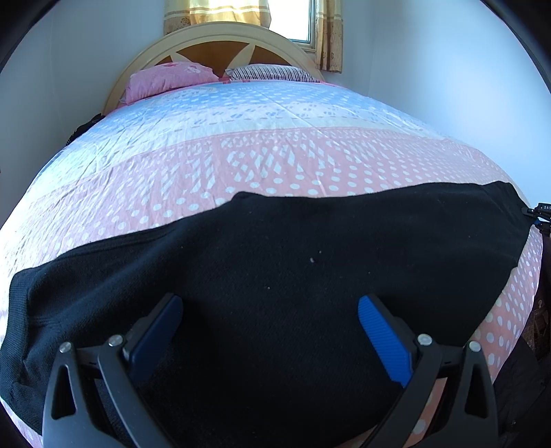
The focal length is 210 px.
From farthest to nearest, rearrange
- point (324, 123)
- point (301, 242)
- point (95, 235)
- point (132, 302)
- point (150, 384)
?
point (324, 123) → point (95, 235) → point (301, 242) → point (132, 302) → point (150, 384)

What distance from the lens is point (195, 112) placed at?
42.4cm

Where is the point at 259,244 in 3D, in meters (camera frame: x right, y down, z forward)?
(-0.006, 0.006, 0.129)

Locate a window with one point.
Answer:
(293,19)

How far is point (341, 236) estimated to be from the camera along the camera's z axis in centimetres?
13.6

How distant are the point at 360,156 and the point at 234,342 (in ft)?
0.894

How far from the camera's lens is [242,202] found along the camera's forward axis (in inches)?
5.98

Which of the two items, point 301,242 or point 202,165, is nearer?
point 301,242

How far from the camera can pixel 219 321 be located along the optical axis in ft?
0.325

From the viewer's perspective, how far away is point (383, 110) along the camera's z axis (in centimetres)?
60.1

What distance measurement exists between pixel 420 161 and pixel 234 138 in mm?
306

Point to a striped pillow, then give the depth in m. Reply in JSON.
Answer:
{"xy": [271, 73], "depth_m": 1.129}

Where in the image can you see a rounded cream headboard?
(214, 37)

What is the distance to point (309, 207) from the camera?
0.503 ft

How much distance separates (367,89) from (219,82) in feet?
5.456

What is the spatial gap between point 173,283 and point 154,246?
0.108 feet

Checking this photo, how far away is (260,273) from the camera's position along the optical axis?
0.119 meters

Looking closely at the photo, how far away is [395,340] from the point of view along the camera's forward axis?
0.064 meters

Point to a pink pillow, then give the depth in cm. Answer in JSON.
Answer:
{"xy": [165, 80], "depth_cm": 87.7}

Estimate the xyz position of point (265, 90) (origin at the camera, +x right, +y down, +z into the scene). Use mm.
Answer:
(-13, -570, 693)

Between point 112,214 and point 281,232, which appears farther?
point 112,214
